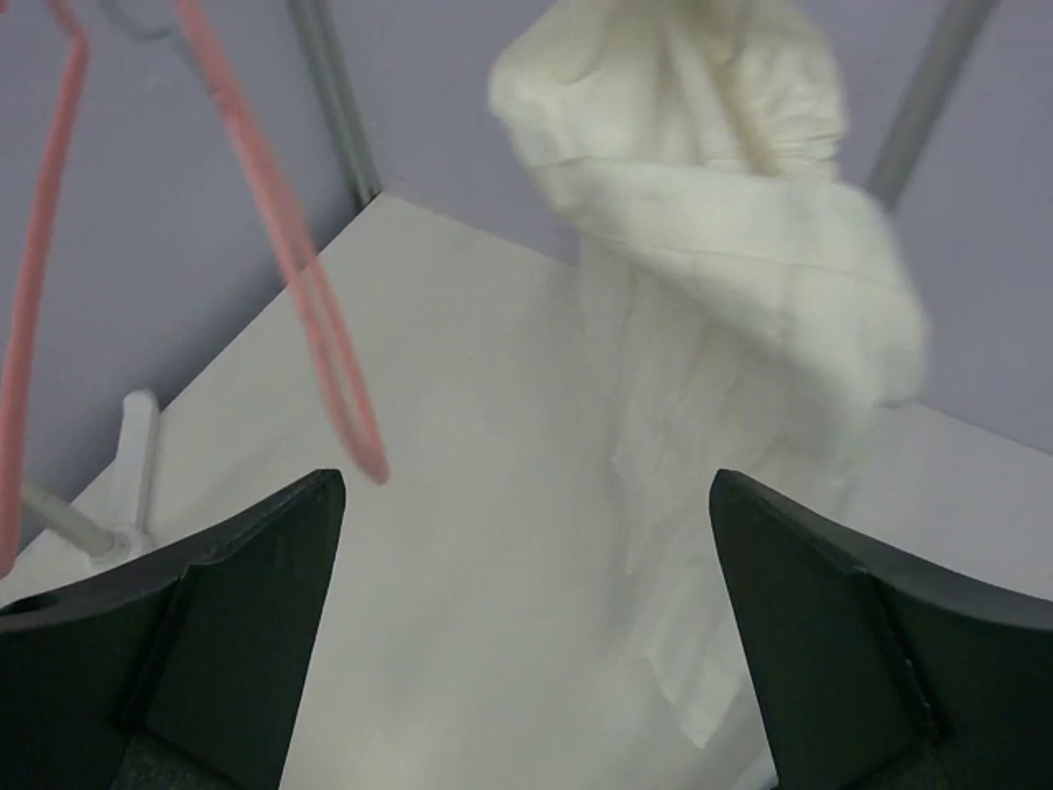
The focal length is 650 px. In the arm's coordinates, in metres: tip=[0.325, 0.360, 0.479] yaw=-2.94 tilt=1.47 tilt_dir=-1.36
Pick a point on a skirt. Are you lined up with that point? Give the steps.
Skirt: pixel (741, 214)
Spot straight below the gripper: (557, 739)
Error right in the picture ≈ 0.080 m
Error up in the picture ≈ 0.127 m
Picture right, in the arm's axes = (cos(yaw), sin(yaw)) = (cos(-2.94), sin(-2.94)) = (-0.980, -0.200)
Picture up, in the arm's axes = (-sin(yaw), cos(yaw)) = (0.200, -0.980)
Move = error right × picture right + error up × picture up = 0.080 × (-0.980, -0.200) + 0.127 × (0.200, -0.980) = (-0.053, -0.140) m
New position = tip + move = (0.325, 0.360) + (-0.053, -0.140) = (0.272, 0.220) m
Length of the move = √((-0.053)² + (-0.140)²) = 0.150 m
Lined up (within 0.02 m)? 0.150 ≥ 0.02, so no
